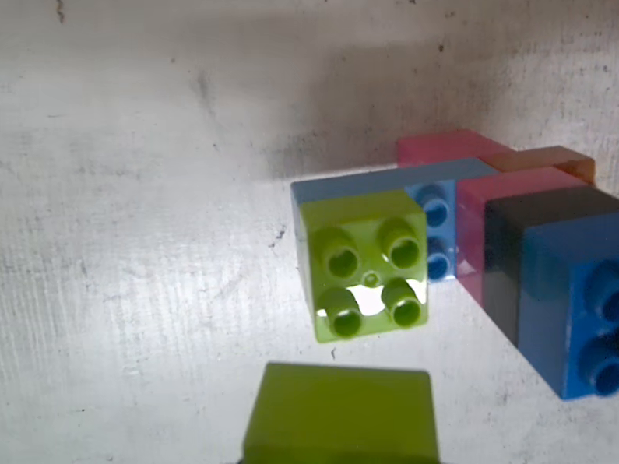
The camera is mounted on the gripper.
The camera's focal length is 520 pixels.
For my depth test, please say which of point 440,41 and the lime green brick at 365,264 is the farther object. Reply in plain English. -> Of point 440,41 and the lime green brick at 365,264, the one sitting further away is point 440,41.
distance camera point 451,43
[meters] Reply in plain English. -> The camera sees point 451,43 at a depth of 0.195 meters.
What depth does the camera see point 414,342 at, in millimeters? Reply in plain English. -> The range from the camera to point 414,342 is 238 millimeters.
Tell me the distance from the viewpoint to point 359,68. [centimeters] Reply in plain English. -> Along the camera's viewing axis, point 359,68 is 19.3 centimeters out.
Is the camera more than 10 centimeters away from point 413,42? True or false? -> True
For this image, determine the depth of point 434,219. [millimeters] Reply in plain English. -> In camera coordinates, point 434,219 has a depth of 155 millimeters.
